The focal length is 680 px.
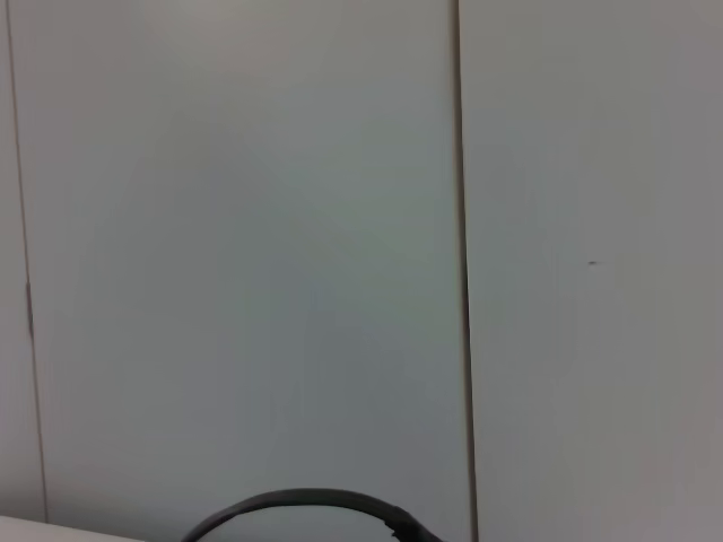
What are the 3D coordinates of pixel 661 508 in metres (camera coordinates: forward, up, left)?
(0.401, -0.137, -0.170)

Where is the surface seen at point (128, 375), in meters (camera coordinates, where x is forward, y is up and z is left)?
(0.570, -0.085, 0.199)

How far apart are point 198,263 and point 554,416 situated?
28.6 centimetres

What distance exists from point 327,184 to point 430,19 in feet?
0.414

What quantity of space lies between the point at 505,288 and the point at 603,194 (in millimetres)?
80

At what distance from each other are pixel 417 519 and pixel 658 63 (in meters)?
0.324

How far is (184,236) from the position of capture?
0.536m

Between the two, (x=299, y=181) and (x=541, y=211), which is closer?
(x=541, y=211)

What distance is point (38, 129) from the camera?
0.580 m

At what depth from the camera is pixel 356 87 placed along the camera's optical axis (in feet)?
1.500

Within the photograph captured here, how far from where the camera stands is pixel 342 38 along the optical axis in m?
0.458

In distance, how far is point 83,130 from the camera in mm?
563

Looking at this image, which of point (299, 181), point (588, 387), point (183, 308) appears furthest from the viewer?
point (183, 308)

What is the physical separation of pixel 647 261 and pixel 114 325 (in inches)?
16.27

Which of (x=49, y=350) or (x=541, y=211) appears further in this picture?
(x=49, y=350)

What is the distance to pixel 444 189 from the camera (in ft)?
1.435

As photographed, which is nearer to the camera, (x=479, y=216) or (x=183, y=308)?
(x=479, y=216)

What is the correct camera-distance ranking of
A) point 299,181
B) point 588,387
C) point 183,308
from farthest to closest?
point 183,308, point 299,181, point 588,387

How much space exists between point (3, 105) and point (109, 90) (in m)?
0.115

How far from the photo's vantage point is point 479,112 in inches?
16.58

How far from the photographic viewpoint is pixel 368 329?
47.1 cm

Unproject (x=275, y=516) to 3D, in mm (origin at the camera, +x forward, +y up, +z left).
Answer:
(522, -185, 71)

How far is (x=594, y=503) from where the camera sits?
41.7 centimetres
